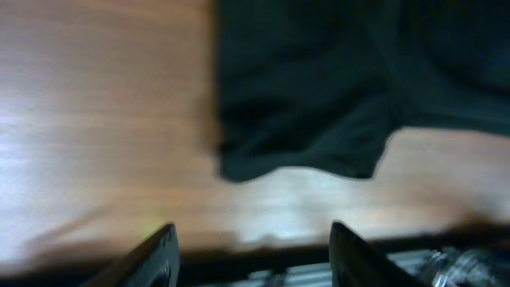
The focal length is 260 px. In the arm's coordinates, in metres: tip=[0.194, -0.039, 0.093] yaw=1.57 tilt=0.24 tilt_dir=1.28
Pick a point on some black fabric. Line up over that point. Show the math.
Black fabric: pixel (344, 70)
Going straight down, the gripper lands at: (221, 117)
Offset right in the image: about 0.092 m
Offset up in the image: about 0.029 m
Image right, in the arm's axes = (cos(yaw), sin(yaw)) = (cos(1.57), sin(1.57)) = (0.001, 1.000)
Image up, in the arm's axes = (-sin(yaw), cos(yaw)) = (-1.000, 0.001)
Move = offset right * image right + offset up * image up = 0.092 * (0.001, 1.000) + 0.029 * (-1.000, 0.001) = (-0.029, 0.092) m
Goal = tip + move = (0.194, -0.039) + (-0.029, 0.092) = (0.165, 0.053) m
Distance to move = sqrt((-0.029)^2 + 0.092^2) = 0.096 m
Lined up already (within 0.02 m)? 0.096 >= 0.02, so no
